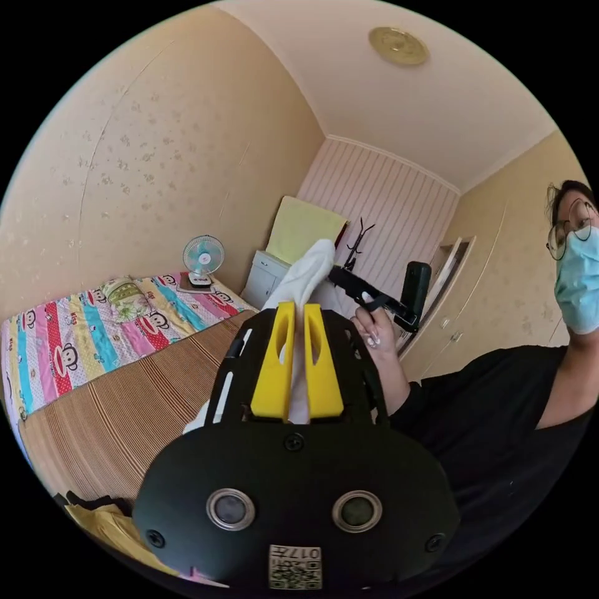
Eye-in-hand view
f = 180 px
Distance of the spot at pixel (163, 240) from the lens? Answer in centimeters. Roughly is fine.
101 cm
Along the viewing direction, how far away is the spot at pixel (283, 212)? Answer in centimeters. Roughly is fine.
201 cm
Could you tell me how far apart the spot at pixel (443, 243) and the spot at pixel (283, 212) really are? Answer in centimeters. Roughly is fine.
204 cm
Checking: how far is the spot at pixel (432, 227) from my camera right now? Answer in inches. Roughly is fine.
68 in
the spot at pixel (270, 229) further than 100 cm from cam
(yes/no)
Yes
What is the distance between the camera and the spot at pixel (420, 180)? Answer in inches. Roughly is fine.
64 in
